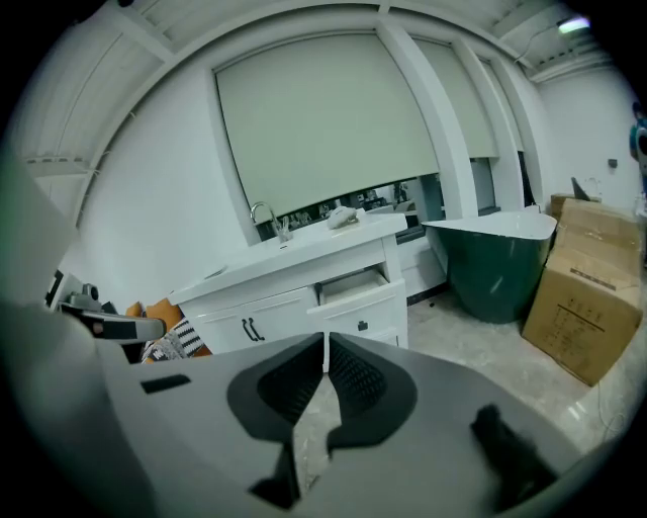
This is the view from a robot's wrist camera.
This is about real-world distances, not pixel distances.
Length of the straight line joining point (305, 179) and point (300, 130)? Roughly is fine.
16in.
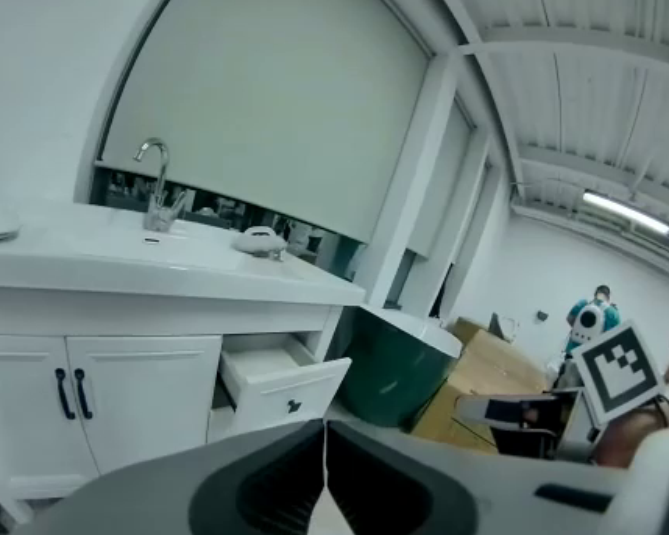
Length of the straight line joining the drawer at (286, 382) and point (314, 100)? Roughly is fine.
52in.
